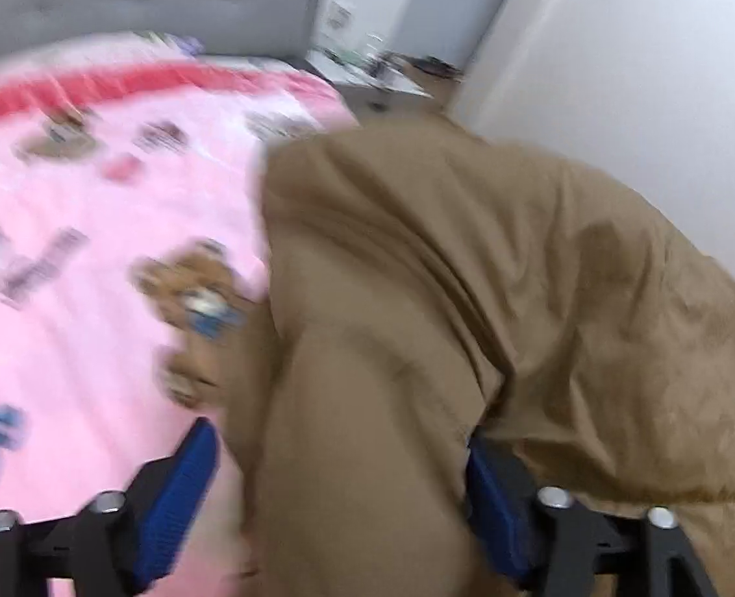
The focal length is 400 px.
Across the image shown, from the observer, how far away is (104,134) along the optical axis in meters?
0.576

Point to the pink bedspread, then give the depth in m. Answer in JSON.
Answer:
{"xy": [17, 277], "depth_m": 0.365}

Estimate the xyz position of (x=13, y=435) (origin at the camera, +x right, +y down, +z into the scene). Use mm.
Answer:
(-350, 131, 263)

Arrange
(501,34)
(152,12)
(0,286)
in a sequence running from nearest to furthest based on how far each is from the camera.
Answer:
1. (0,286)
2. (152,12)
3. (501,34)

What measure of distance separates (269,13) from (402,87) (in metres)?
0.627

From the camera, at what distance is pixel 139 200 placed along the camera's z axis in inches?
20.11

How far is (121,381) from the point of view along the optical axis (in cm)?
35.2

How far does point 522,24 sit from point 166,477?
8.773 feet

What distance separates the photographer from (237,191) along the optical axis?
60.2 cm

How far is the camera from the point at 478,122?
2.364 metres

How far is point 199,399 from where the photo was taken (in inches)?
14.71

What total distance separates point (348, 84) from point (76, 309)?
1.159m

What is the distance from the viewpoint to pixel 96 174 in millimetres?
514

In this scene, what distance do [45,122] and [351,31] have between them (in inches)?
47.84

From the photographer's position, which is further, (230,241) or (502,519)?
(230,241)

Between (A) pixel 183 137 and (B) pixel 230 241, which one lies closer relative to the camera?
(B) pixel 230 241

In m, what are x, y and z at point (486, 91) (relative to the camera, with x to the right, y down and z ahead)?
(0.775, -1.321, 2.232)

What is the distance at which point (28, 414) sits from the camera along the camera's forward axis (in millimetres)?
284

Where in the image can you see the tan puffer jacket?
(471, 303)
